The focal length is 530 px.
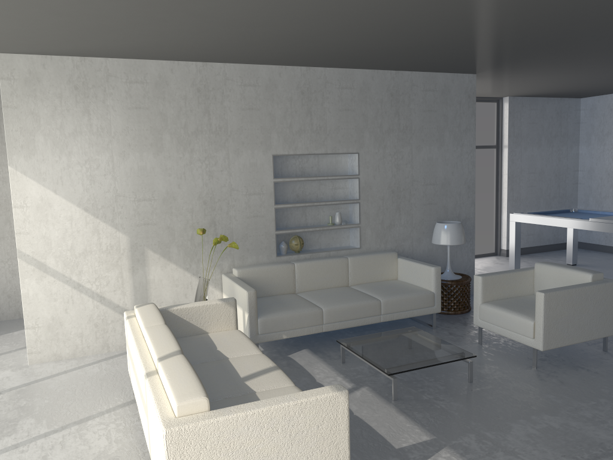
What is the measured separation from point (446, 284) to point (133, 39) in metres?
3.64

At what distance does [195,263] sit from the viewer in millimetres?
4855

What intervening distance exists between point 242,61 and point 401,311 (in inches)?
104

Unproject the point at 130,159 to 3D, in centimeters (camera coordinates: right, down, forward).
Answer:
(-151, -61, 454)

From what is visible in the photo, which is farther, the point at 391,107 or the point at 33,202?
the point at 391,107

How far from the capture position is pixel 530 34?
4.04 m

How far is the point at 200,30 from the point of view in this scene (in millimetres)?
3613

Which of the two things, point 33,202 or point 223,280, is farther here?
point 223,280

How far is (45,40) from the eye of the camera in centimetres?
374

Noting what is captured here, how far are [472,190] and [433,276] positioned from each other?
1.58 metres

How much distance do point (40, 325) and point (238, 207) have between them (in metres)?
1.94

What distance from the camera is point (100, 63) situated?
4377 mm

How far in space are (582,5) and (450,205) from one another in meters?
2.86

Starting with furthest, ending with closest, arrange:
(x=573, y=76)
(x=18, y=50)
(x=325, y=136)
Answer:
(x=573, y=76) → (x=325, y=136) → (x=18, y=50)

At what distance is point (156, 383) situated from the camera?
2462 millimetres

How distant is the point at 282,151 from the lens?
5077 mm

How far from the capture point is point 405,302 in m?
4.79

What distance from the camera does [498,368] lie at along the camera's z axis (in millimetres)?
4005

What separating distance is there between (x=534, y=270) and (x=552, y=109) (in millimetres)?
4904

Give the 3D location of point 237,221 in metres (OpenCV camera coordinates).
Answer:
(-0.64, -0.08, 4.97)

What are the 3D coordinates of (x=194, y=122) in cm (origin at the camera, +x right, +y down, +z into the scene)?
(-99, -96, 472)

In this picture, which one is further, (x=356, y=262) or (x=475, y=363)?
(x=356, y=262)

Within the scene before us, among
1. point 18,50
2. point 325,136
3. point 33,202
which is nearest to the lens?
point 18,50
